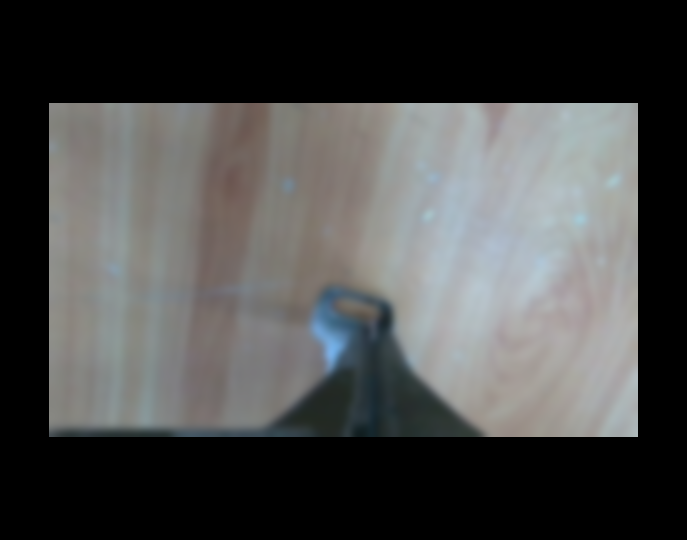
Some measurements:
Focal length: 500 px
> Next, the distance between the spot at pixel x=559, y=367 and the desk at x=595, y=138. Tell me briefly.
About 7.5 cm apart.
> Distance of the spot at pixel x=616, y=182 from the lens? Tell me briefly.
Depth: 13.8 cm.
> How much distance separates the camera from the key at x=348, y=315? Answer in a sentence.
I'd estimate 15.4 cm.
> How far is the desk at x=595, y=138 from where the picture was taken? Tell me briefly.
Roughly 13.3 cm.
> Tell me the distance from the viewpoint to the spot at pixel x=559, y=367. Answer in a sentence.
I'd say 16.2 cm.
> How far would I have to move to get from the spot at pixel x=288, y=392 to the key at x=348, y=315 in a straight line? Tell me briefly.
Somewhere around 3.4 cm.
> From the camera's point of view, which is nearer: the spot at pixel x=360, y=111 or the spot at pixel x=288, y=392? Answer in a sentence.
It's the spot at pixel x=360, y=111.
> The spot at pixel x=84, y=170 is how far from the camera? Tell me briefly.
Looks like 13.7 cm.
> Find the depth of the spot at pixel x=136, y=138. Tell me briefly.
Around 13.4 cm.
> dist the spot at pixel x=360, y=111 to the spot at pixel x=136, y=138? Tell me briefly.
Estimated: 5.9 cm.
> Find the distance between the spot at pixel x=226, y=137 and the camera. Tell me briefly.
Roughly 13.3 cm.
